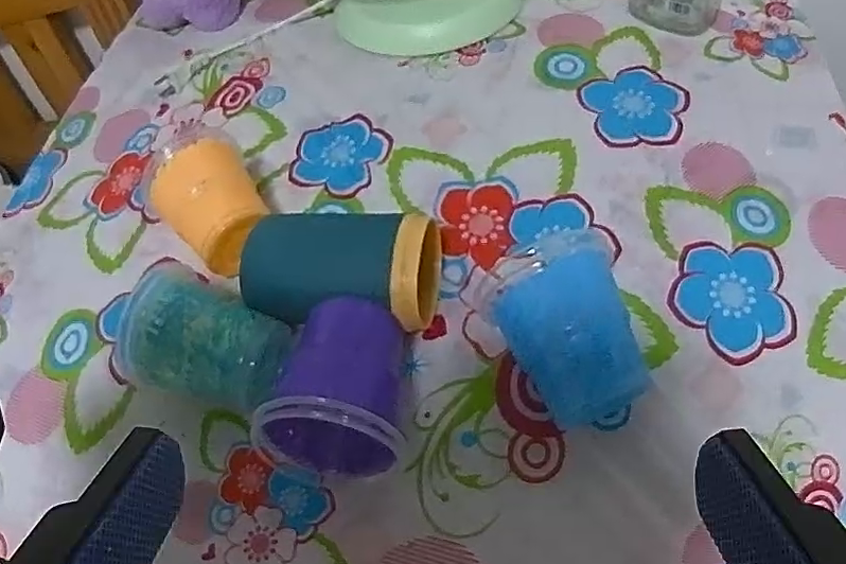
Q: For a vector drawn from the orange cup at (205, 195) to the blue translucent cup at (558, 311) in image coordinates, does its horizontal component point right or left?
A: right
Q: Moving the orange cup at (205, 195) which way, left or right, would make it more off-centre in the picture?
A: left
Q: Suppose the purple cup at (328, 416) gets carried past the blue translucent cup at (558, 311) to its far side. Would it go right or left across the image?
A: right
